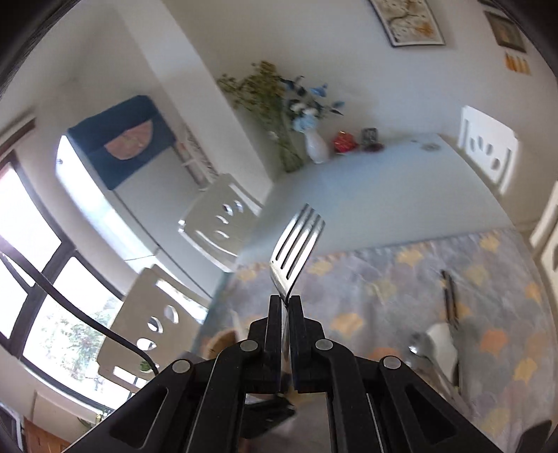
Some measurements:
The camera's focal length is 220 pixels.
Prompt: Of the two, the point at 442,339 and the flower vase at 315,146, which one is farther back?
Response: The flower vase

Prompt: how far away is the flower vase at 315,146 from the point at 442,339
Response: 0.843 meters

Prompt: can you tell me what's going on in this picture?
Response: a black gripper holds a fork upright over a table with a patterned cloth and some utensils on it, with white chairs around it and flowers at the far end.

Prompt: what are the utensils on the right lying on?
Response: a patterned cloth

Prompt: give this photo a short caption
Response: gripper holding a fork above a dining table

